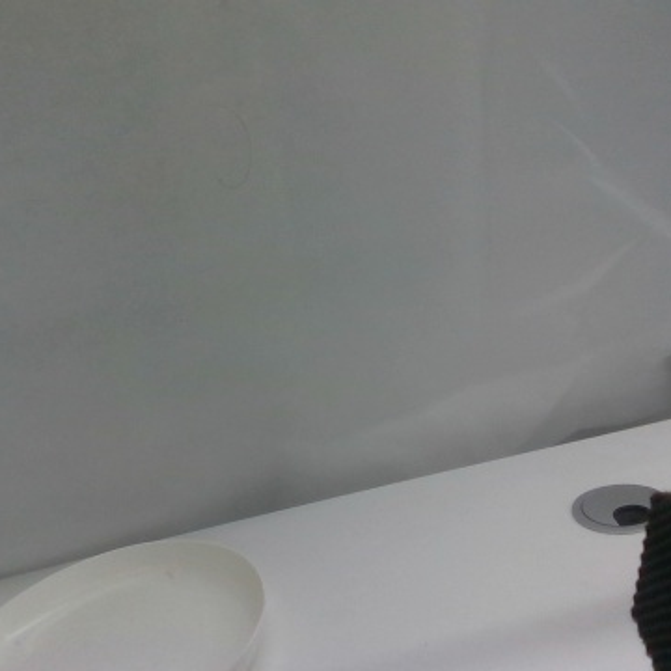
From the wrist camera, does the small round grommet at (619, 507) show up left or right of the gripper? right
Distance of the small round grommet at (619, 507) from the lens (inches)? 19.9
